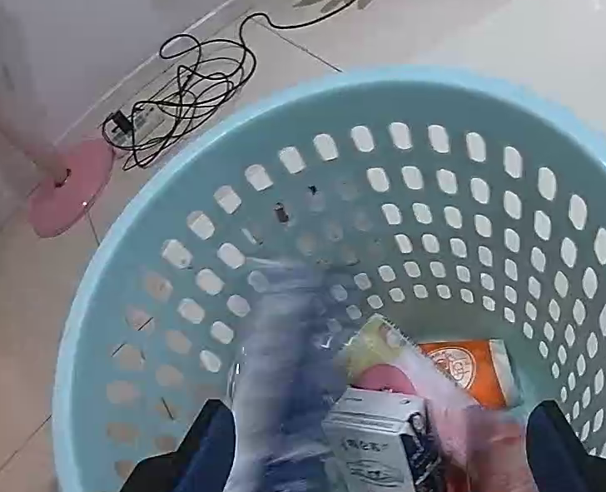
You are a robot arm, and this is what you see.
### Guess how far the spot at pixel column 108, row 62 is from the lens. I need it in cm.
Approx. 157.0 cm.

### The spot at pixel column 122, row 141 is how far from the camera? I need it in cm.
Approx. 149.2 cm.

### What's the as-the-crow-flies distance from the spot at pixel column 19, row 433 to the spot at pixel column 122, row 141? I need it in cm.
Approx. 88.5 cm.

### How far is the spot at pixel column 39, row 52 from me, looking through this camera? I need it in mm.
Approx. 1410 mm.

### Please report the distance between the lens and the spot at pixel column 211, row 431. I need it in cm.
Approx. 10.2 cm.

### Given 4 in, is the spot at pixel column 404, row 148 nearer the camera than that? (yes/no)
No.

